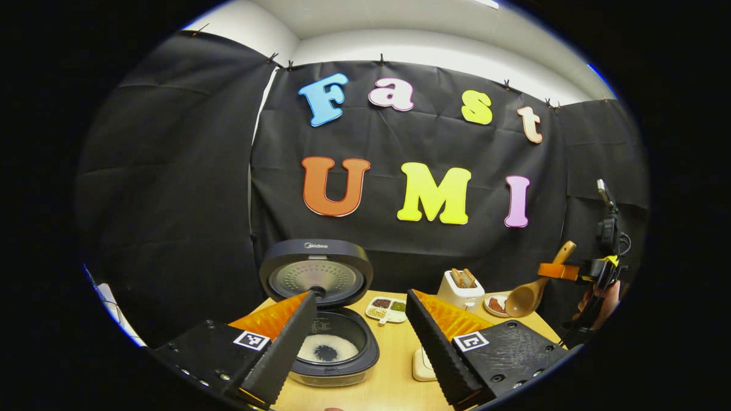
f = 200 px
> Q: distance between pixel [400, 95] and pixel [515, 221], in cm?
90.6 centimeters
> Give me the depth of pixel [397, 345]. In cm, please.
40.9 centimeters
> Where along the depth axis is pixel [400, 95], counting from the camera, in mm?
792 millimeters
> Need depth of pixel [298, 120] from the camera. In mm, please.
845 millimeters
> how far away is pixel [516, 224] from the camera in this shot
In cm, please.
74.4 centimeters
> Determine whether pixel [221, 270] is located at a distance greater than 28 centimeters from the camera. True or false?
true
